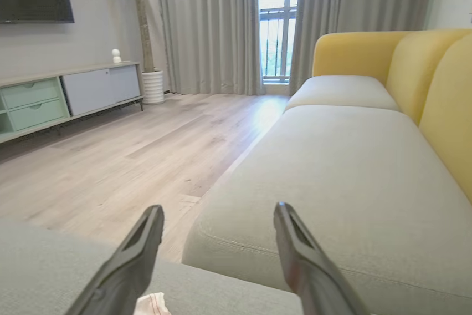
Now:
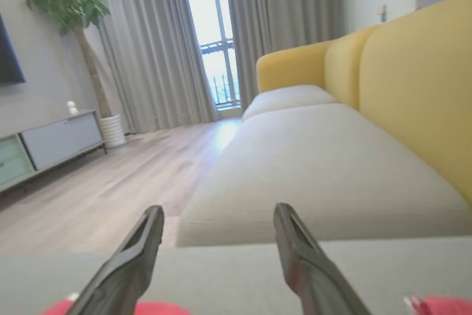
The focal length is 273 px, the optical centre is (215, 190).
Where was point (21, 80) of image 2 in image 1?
[71, 20]
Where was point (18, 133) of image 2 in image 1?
[59, 76]
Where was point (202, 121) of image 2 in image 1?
[245, 92]
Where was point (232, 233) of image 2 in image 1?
[245, 257]
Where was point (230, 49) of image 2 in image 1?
[291, 19]
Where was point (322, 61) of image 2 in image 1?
[391, 53]
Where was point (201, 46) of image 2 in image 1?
[260, 10]
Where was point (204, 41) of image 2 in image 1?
[264, 5]
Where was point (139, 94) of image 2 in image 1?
[185, 52]
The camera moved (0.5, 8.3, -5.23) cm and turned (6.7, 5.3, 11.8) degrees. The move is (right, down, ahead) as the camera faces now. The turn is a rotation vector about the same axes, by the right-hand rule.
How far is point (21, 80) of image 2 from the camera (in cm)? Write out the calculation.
Same point in image 1: (71, 20)
Lens distortion: small
Corrected for the turn = (71, 20) rotated by (-6.7, -5.3, -11.8) degrees = (17, 88)
Disparity in y = 88 − 80 = 8 px, too small to triangulate
Estimated depth ≈ 237.7 cm
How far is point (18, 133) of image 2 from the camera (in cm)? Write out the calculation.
Same point in image 1: (59, 76)
Lens distortion: small
Corrected for the turn = (59, 76) rotated by (-6.7, -5.3, -11.8) degrees = (12, 143)
Disparity in y = 143 − 133 = 10 px
Pixels from centre = 143 − 190 = -47 px
Depth = (focal length × move down − pixels from centre × move ahead) ÷ disparity = (273 × 8.3 − (-47) × (-5.23)) ÷ 10 = (2265.9 − 245.81) ÷ 10 = 2020.09 ÷ 10 = 202.0 cm
